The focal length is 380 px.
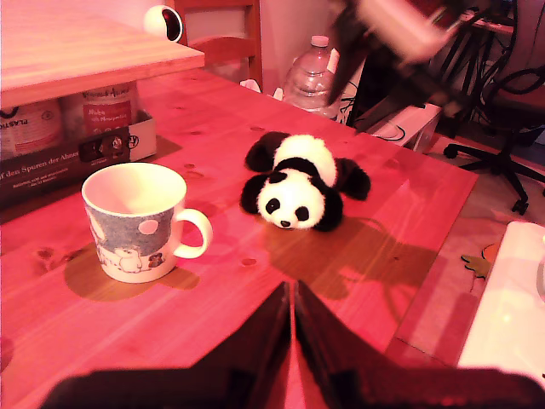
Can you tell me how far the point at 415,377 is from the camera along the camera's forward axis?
0.183 ft

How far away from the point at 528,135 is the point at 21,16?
2632mm

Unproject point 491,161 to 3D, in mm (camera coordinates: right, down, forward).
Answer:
(1277, -311, 2363)

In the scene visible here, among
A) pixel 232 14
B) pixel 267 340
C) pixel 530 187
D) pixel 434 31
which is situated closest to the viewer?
pixel 267 340

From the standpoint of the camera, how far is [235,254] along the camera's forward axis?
0.409m

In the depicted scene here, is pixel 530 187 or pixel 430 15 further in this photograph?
pixel 530 187

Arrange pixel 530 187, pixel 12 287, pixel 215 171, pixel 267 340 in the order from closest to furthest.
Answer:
pixel 267 340 → pixel 12 287 → pixel 215 171 → pixel 530 187

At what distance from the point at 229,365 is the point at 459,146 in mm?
2722

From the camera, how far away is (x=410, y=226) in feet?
1.647

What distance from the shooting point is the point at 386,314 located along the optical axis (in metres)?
0.369

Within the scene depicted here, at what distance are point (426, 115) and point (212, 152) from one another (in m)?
1.458

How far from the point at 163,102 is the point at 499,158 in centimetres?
223.3

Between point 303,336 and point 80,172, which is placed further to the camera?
point 80,172

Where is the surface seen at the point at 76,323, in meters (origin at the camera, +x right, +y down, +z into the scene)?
(-0.168, 0.091, 0.315)

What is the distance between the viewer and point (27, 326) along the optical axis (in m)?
0.307

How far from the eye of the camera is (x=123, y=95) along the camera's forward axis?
47.1 cm

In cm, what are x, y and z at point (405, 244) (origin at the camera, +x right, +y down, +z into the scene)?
(15.0, 3.9, 46.8)

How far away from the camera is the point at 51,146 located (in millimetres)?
434

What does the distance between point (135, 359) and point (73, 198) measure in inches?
9.23

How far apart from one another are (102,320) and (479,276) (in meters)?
1.568

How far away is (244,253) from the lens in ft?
1.353

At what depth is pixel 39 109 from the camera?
1.333 feet
